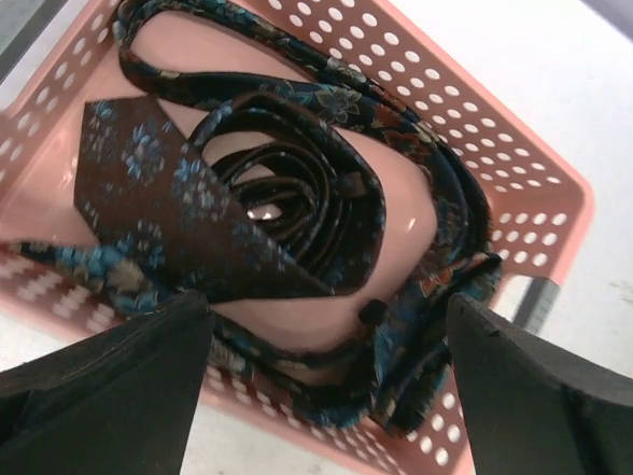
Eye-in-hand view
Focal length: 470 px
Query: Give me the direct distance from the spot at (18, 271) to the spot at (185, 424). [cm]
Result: It comes to 13.0 cm.
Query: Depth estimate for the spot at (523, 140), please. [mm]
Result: It's about 262 mm away.
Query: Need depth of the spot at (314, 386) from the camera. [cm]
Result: It's roughly 28.5 cm from the lens.
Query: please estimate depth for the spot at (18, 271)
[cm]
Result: Its depth is about 20.9 cm.
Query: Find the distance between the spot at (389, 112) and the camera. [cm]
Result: Its depth is about 28.7 cm.
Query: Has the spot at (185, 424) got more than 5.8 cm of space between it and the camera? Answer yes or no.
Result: yes
